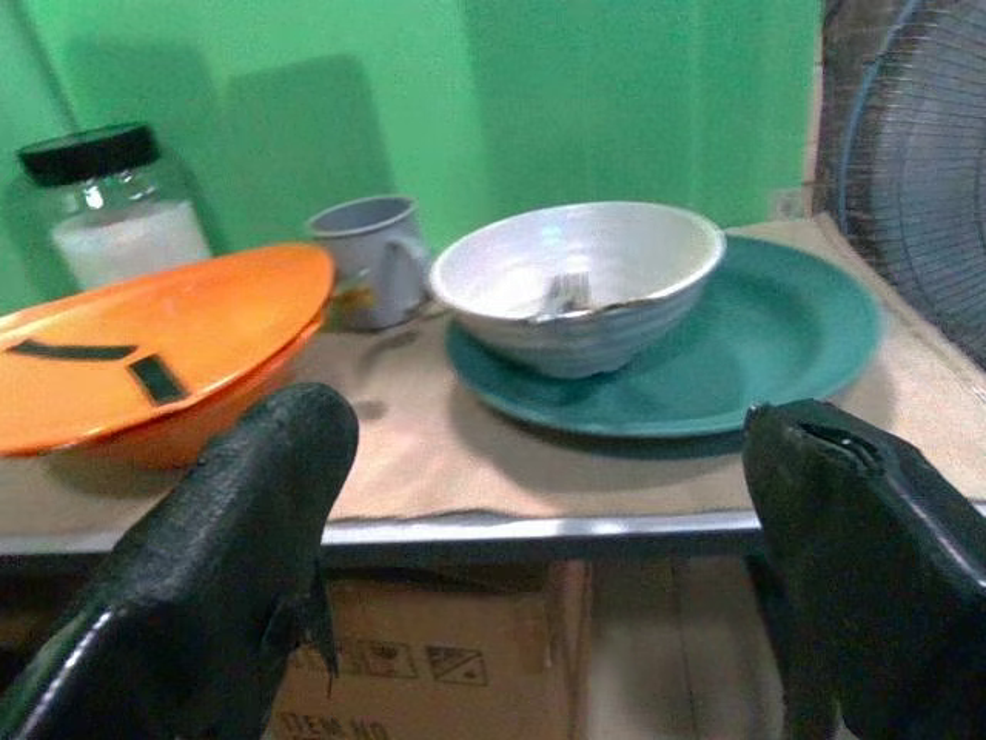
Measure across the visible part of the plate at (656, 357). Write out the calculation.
Actual span ≈ 20.0 cm
Endpoints: (496, 408), (866, 292)
Span in the image = sqrt((866 - 496)^2 + (408 - 292)^2) = 388 px
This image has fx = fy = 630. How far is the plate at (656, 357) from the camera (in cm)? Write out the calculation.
Distance from the camera = focal length * actual span / span in the image = 630 * 20.0 / 388 = 32.5 cm
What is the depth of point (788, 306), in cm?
35.5
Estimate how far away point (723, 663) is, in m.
0.880
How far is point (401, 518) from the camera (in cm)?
28.8
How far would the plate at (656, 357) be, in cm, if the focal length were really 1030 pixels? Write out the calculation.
Distance from the camera = focal length * actual span / span in the image = 1030 * 20.0 / 388 = 53.1 cm
